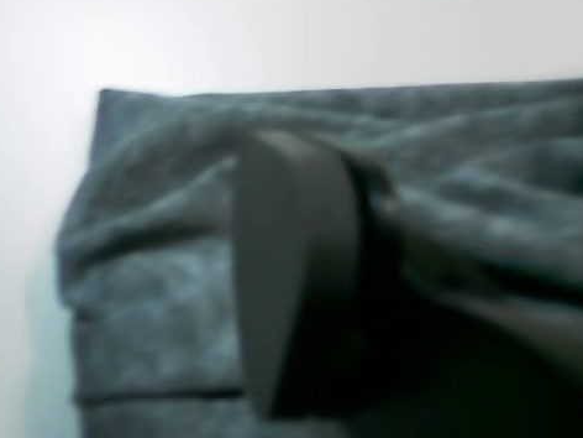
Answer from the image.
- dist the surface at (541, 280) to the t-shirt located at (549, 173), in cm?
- 3.1 cm
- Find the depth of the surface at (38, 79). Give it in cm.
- 21.7 cm
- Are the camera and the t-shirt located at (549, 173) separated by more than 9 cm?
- yes
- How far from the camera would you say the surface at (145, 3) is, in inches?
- 8.8 in
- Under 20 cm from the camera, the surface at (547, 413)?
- yes
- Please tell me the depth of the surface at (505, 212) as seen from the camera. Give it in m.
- 0.201 m
